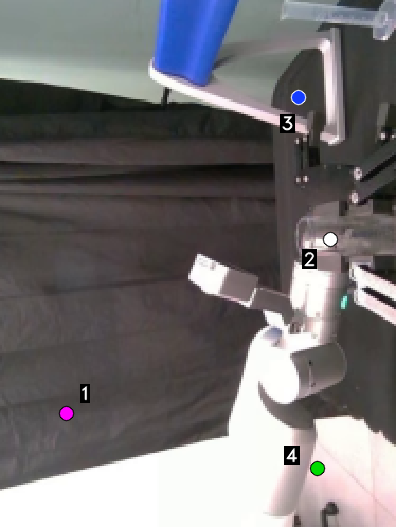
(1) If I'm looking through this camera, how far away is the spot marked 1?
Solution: Roughly 1.163 meters.
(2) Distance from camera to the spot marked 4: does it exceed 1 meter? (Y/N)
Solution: Y.
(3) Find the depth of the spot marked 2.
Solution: Roughly 0.148 meters.
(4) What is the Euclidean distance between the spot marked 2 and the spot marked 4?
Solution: Roughly 2.171 meters.
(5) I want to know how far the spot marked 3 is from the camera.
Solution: Roughly 0.607 meters.
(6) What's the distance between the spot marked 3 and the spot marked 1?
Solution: Roughly 1.164 meters.
